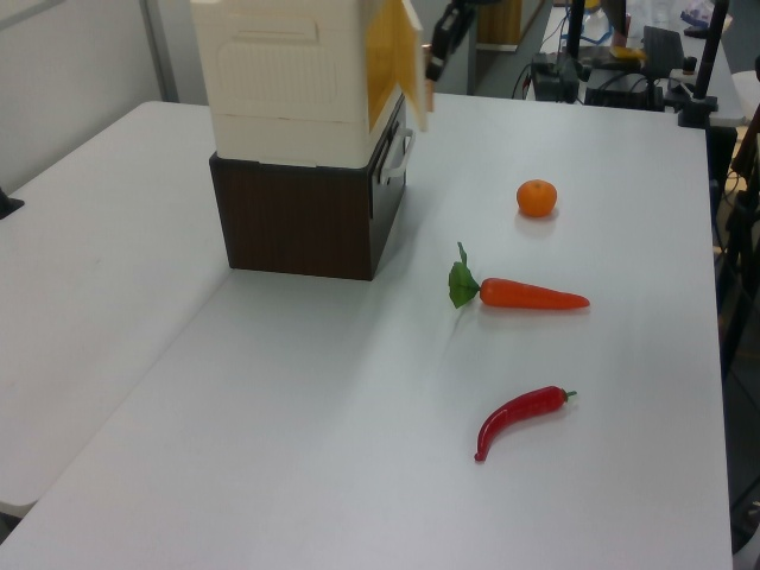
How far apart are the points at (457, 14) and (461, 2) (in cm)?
1.6
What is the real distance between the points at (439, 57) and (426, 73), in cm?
3.2
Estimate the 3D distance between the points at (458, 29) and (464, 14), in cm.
2.2
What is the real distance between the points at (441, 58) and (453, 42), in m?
0.030
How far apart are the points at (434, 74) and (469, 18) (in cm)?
9.5
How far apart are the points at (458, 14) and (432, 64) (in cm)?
9.1
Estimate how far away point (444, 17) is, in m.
1.007
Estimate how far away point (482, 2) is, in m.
0.973
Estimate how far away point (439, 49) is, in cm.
101.8
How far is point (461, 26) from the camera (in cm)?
100.6
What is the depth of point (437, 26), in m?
0.975
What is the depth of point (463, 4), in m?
0.971
